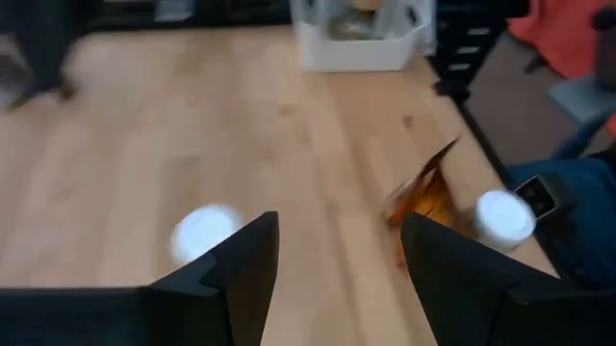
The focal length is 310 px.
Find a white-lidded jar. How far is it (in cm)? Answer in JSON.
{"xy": [505, 220], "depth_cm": 24.2}
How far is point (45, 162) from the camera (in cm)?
36.5
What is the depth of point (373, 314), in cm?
29.6
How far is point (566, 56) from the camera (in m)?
1.777
